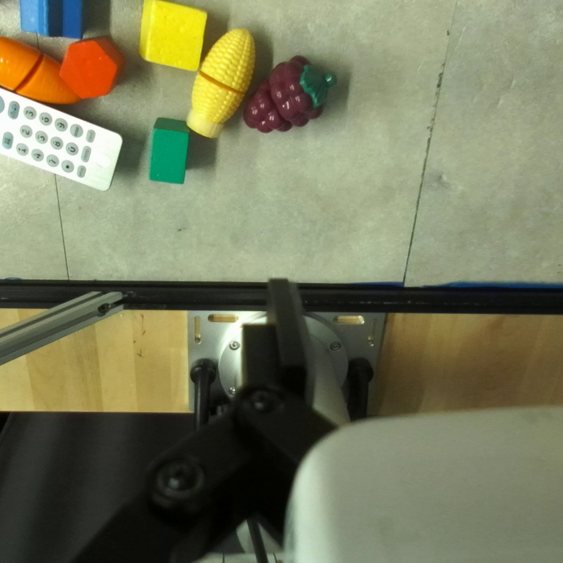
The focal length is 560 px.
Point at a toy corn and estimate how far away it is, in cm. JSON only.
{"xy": [221, 83], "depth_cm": 39.1}
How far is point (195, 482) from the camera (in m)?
0.095
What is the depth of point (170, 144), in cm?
41.6
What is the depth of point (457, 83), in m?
0.428
